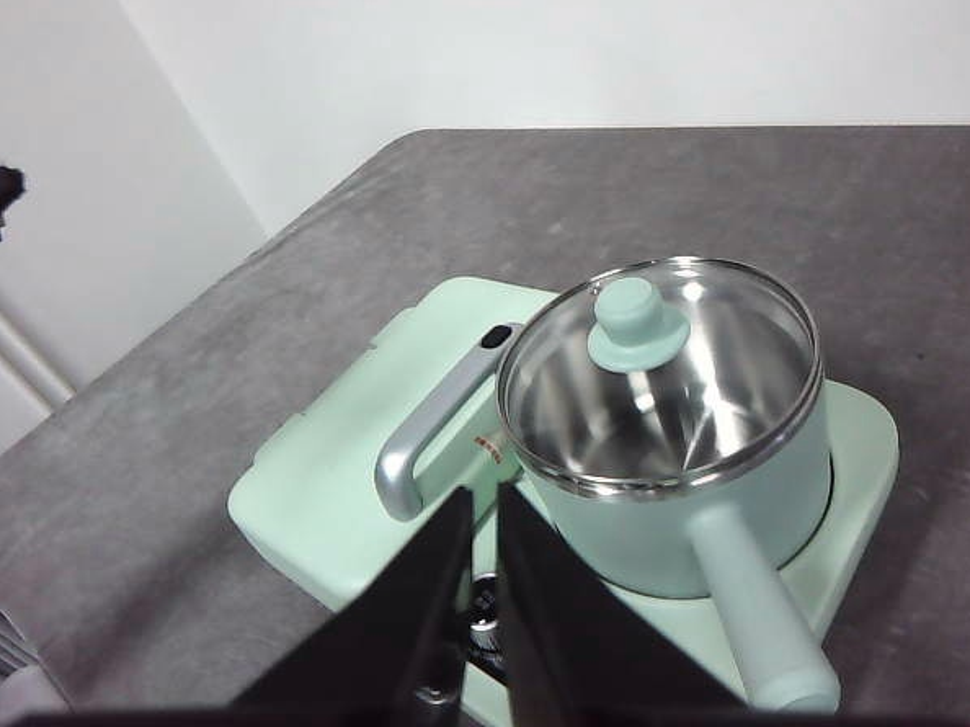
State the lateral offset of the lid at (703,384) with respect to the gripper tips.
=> Right: 11.0 centimeters
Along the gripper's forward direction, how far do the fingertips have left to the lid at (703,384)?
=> Roughly 22.9 centimeters
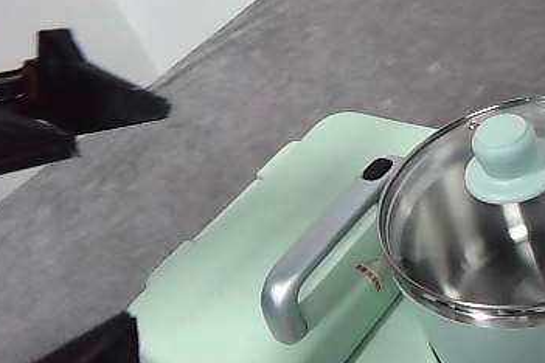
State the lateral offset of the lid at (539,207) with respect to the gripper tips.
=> Right: 8.6 centimeters
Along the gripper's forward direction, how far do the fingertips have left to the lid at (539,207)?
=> Roughly 21.0 centimeters
